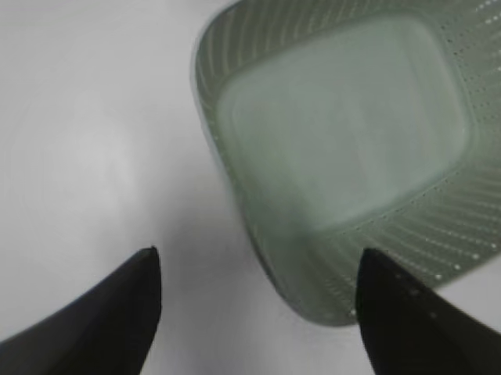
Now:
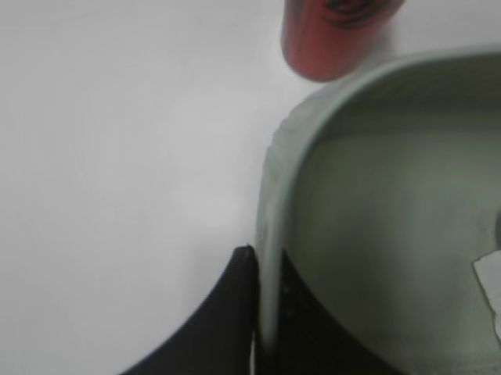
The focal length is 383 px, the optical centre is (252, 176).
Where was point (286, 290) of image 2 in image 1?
on the gripper
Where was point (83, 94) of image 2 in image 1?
out of view
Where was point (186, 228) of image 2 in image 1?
[78, 172]
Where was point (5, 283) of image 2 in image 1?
out of view
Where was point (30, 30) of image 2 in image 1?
out of view
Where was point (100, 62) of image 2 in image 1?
out of view
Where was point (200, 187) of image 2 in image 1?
[80, 124]
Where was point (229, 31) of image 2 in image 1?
out of view
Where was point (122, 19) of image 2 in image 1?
out of view
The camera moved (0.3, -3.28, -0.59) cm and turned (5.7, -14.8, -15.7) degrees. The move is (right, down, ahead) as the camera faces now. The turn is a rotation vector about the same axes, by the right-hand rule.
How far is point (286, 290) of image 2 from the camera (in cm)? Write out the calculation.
In image 1: it moves with the camera, so can't triangulate
Depth by eye ≈ 9.1 cm
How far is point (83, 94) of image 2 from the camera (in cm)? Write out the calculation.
In image 1: out of view, so can't triangulate
Depth by eye ≈ 26.1 cm
